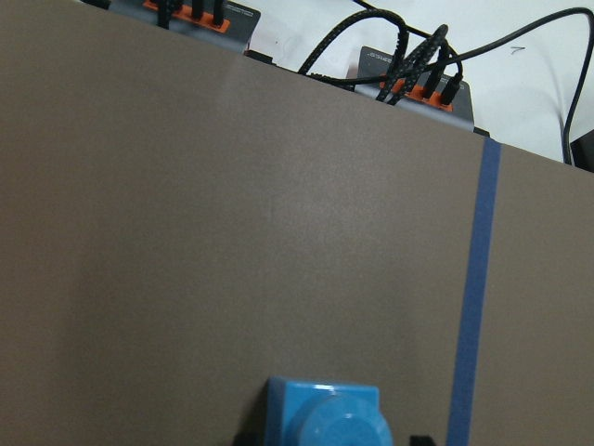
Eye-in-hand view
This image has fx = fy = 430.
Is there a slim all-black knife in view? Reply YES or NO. NO
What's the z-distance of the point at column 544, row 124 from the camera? I'd estimate 37.7 cm.
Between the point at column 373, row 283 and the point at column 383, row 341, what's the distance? 2.5 cm
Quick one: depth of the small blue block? It's roughly 12.2 cm from the lens.
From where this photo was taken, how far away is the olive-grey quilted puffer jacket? I can't answer that: there isn't an olive-grey quilted puffer jacket in the photo.
